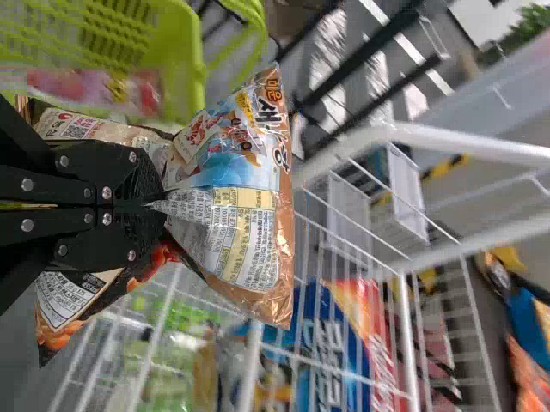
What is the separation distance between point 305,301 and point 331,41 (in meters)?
3.206

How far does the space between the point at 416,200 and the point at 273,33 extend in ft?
3.788

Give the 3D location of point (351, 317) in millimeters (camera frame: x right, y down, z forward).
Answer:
(96, 151, 448)

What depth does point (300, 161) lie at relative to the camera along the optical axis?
214.1 centimetres

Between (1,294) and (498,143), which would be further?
(498,143)

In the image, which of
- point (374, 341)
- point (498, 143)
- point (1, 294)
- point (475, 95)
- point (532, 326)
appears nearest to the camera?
point (1, 294)

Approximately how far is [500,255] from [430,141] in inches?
55.67

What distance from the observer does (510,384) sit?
0.982 metres

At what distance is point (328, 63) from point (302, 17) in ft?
4.406

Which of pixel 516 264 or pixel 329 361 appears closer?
pixel 329 361

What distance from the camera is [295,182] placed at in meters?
0.392

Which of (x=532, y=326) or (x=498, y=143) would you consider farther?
(x=532, y=326)

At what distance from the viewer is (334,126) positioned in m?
2.545

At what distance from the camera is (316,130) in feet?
7.768

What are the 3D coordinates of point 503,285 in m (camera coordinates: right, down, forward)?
(0.815, 0.297, 1.219)

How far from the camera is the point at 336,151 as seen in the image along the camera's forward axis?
0.349m

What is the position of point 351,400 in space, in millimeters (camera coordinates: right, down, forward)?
(86, 234, 398)

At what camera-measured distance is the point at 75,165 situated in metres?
0.120

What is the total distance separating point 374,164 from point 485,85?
0.810 meters

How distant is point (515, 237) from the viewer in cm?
42.2

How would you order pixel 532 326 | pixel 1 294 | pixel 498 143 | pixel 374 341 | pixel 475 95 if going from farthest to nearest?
pixel 475 95, pixel 532 326, pixel 374 341, pixel 498 143, pixel 1 294

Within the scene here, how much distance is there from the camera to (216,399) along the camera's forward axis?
0.471m

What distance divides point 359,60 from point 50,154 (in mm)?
2004
